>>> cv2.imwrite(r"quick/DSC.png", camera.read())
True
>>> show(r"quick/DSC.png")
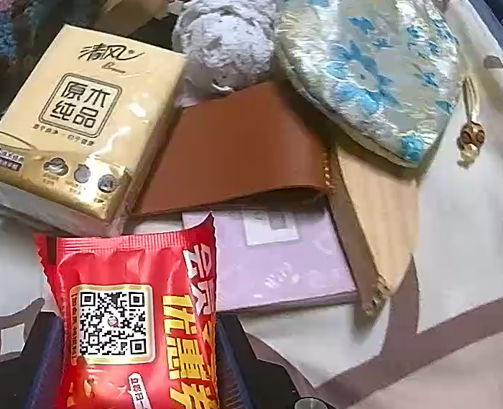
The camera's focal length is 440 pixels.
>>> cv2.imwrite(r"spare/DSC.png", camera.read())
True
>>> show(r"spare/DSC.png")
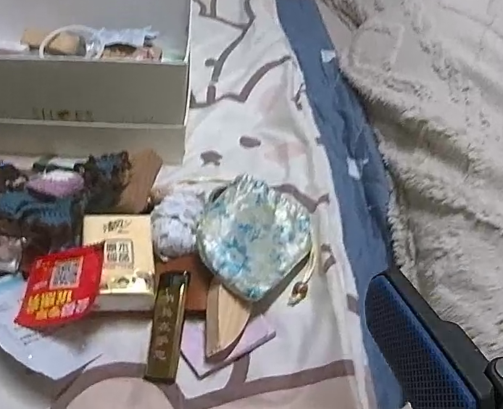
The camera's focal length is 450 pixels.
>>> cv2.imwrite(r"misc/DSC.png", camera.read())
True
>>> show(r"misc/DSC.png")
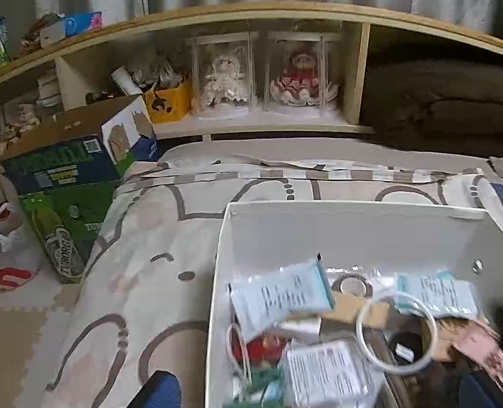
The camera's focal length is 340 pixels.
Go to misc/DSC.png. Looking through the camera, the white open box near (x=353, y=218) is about 34.1 cm away.
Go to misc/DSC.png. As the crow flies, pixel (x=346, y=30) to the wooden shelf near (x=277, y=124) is 27.0 cm.
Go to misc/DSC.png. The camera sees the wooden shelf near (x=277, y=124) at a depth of 75.2 cm.
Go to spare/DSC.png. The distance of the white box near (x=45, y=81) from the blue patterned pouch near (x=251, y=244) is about 23.7 cm.
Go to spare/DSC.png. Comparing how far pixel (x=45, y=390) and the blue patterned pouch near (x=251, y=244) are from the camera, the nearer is pixel (x=45, y=390).
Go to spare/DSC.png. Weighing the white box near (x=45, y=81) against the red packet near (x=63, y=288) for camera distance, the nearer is the red packet.
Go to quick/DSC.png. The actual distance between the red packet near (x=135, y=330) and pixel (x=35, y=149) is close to 6.8 cm.
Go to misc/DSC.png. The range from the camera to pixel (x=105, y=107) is 69.7 cm.
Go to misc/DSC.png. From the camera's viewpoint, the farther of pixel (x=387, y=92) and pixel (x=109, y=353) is pixel (x=387, y=92).
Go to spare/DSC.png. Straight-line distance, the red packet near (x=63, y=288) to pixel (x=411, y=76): 41.5 cm.
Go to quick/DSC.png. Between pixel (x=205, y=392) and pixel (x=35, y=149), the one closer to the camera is pixel (x=205, y=392).
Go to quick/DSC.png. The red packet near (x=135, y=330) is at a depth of 10.6 cm.
